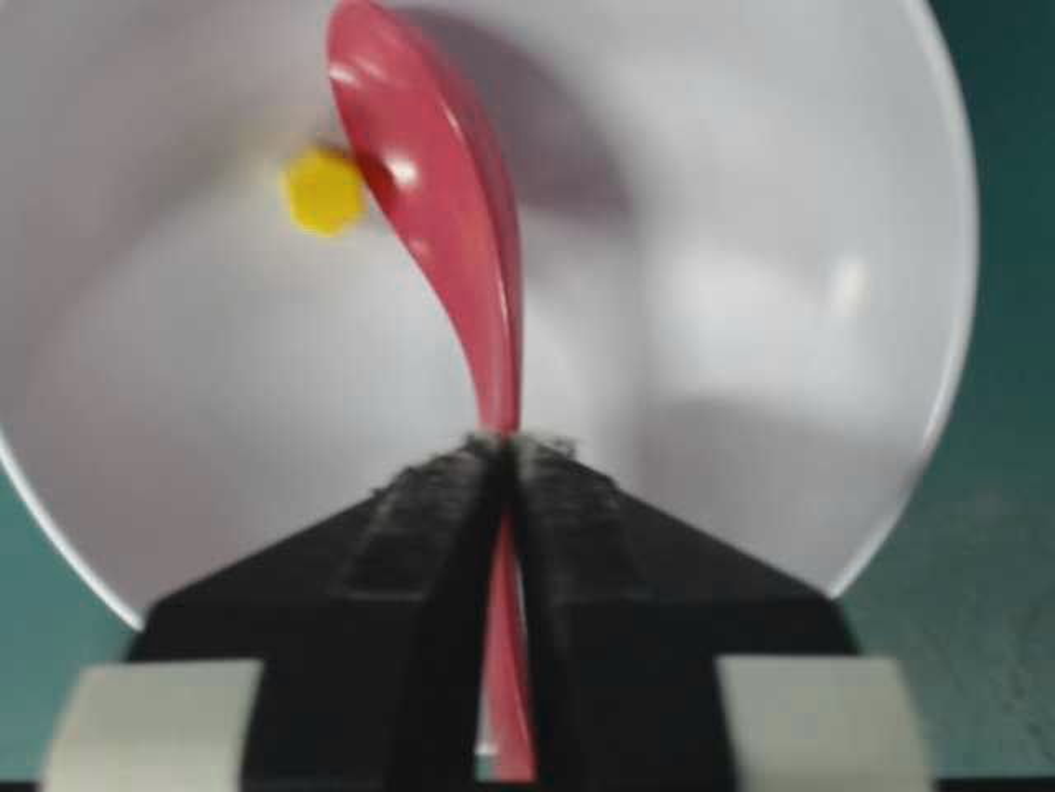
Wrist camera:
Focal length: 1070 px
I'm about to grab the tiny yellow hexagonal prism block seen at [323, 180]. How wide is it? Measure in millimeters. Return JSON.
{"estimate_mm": 14}
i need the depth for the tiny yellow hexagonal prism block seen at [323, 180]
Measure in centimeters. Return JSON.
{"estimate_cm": 19.2}
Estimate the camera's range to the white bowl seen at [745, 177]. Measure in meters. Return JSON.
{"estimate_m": 0.184}
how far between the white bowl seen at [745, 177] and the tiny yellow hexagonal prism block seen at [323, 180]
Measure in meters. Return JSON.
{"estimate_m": 0.074}
